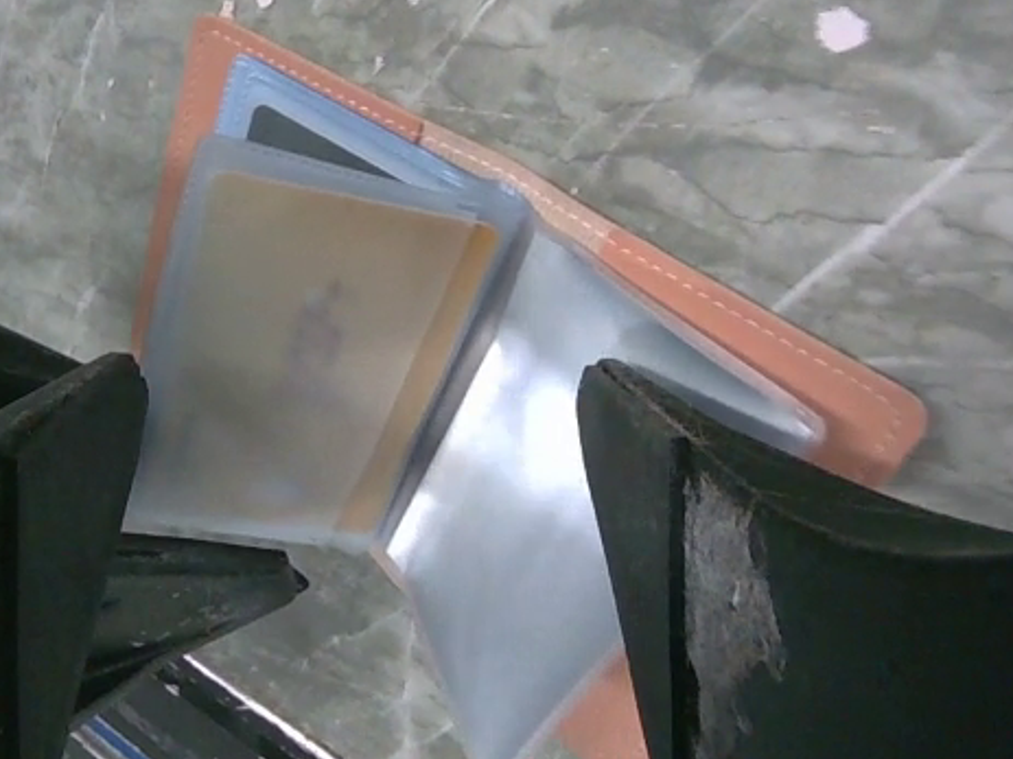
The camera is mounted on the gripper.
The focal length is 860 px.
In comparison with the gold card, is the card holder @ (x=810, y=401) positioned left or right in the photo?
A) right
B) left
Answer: A)
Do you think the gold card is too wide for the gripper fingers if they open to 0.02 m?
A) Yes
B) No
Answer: A)
